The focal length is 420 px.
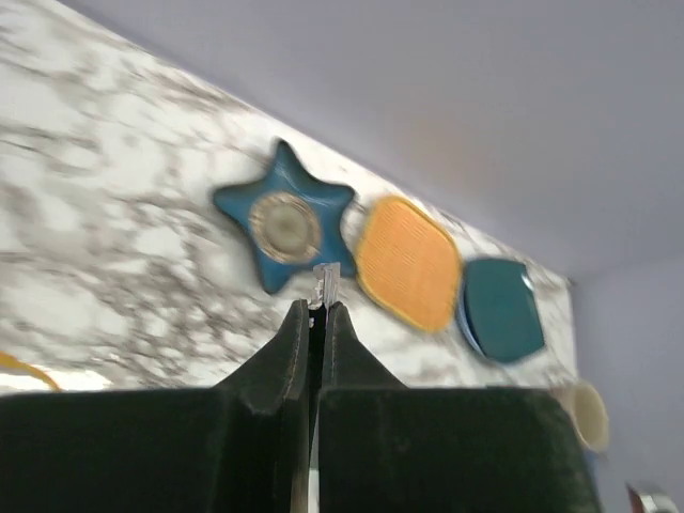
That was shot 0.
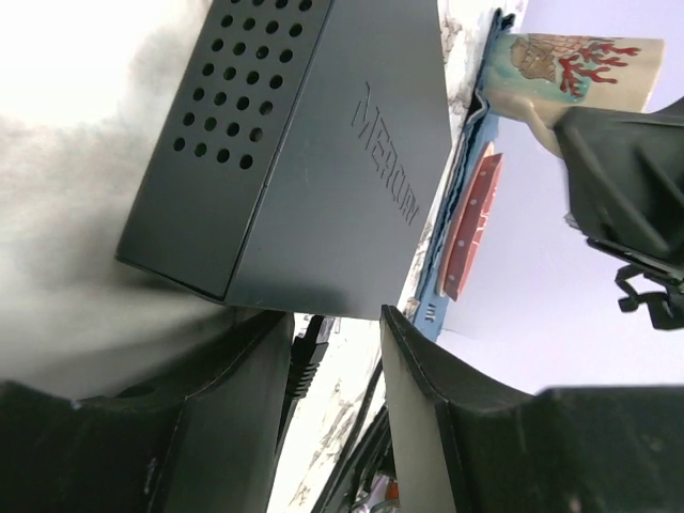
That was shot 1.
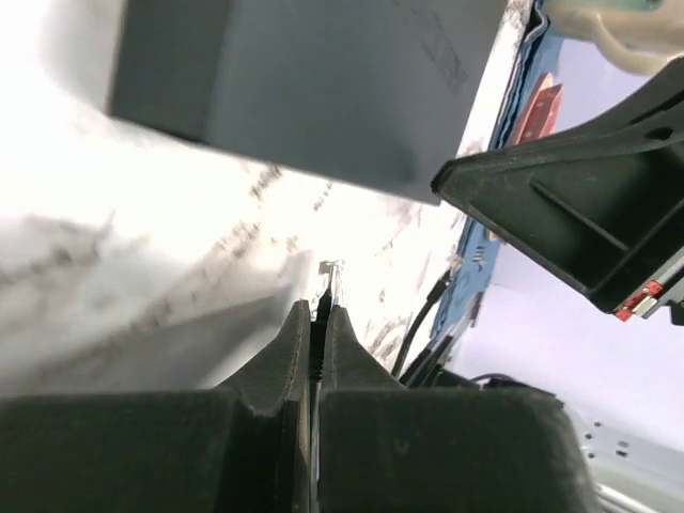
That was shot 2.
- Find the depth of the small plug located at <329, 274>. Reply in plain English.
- The photo places the small plug located at <329, 274> at a depth of 175 millimetres.
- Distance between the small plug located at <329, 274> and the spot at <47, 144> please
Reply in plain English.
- A straight line from the small plug located at <329, 274> to the spot at <47, 144> would be 117 millimetres long.
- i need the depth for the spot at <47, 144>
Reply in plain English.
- The spot at <47, 144> is at a depth of 68 millimetres.
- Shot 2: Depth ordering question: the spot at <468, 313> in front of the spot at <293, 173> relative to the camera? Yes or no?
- no
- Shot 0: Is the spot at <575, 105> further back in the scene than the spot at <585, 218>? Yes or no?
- no
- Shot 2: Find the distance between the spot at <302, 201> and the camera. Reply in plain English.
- Judging by eye, the spot at <302, 201> is 143 millimetres from the camera.
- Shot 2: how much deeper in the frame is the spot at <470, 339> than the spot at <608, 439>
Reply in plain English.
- The depth offset of the spot at <470, 339> relative to the spot at <608, 439> is 378 millimetres.
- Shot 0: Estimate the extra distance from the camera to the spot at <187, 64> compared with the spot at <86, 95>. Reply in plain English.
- Relative to the camera, the spot at <187, 64> is deeper than the spot at <86, 95> by 81 millimetres.
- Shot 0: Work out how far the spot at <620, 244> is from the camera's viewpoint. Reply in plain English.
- The distance between the lens and the spot at <620, 244> is 813 millimetres.
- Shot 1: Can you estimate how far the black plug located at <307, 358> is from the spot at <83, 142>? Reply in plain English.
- A straight line from the spot at <83, 142> to the black plug located at <307, 358> would be 105 millimetres long.
